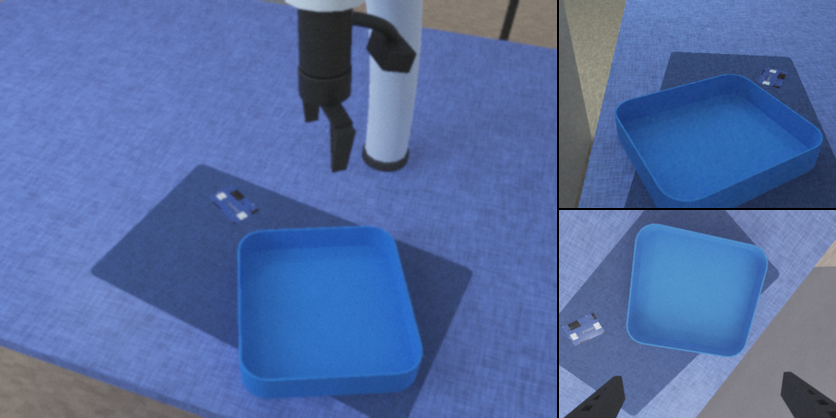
Operator: Tell me how far into the scene the tray at (693,291) sits, measured from the camera.
Robot: About 0.415 meters.
Operator: what's the real distance the card at (583,329) to the tray at (693,291)
Robot: Around 0.283 meters.
Operator: In this picture, how far from the camera is the card at (583,329)?
Robot: 0.428 meters, roughly.
Operator: In this picture, how far from the camera is the spot at (823,225)?
Robot: About 0.397 meters from the camera.
Operator: Say which is more distant from the camera: the spot at (724,396) or the spot at (631,221).
Robot: The farther one is the spot at (724,396).
Operator: Calculate the distance from the spot at (631,221) to the spot at (724,396).
Robot: It comes to 0.964 meters.
